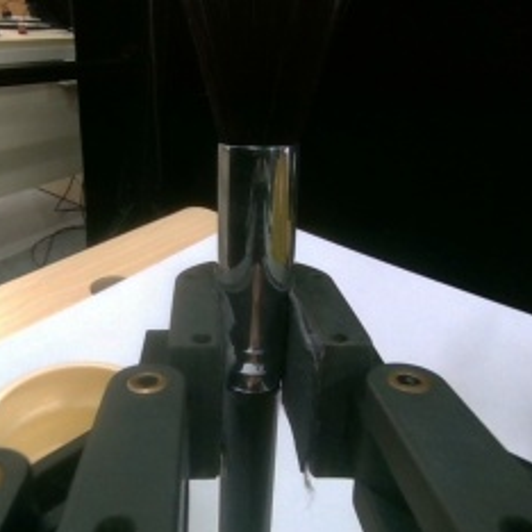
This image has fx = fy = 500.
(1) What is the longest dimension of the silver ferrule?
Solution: close to 1.7 inches
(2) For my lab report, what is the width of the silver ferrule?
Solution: I'd say 0.5 inches.
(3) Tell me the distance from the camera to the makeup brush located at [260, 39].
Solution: Roughly 2.8 inches from the viewpoint.
